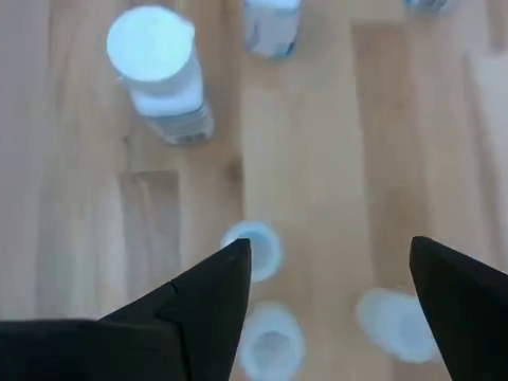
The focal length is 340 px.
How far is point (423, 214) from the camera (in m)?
0.248
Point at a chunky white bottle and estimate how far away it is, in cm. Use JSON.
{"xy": [151, 35], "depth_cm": 15.5}
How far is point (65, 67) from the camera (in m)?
0.233
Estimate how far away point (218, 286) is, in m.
0.075
